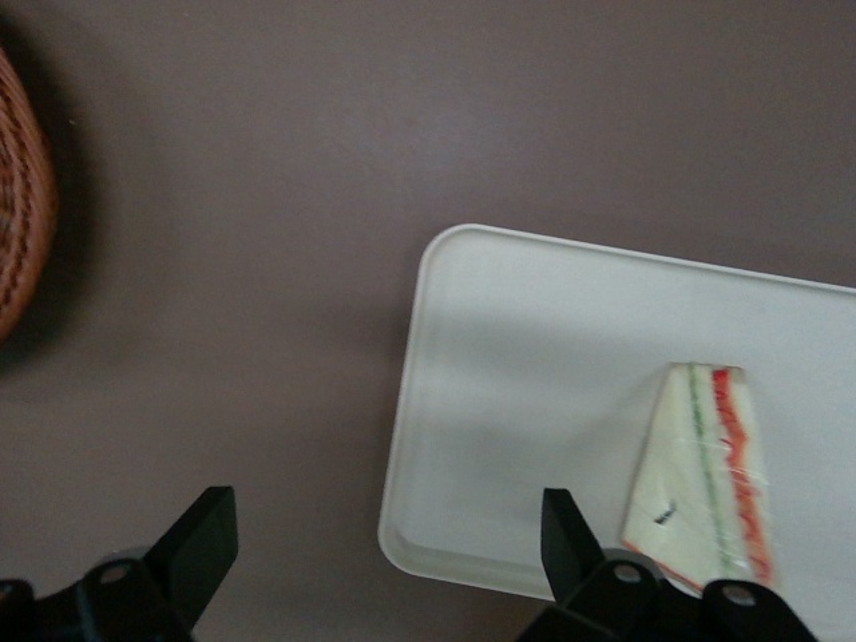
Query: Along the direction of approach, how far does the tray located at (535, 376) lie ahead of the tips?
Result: I'd say 20.3 centimeters.
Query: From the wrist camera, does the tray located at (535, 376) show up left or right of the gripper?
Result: The answer is right.
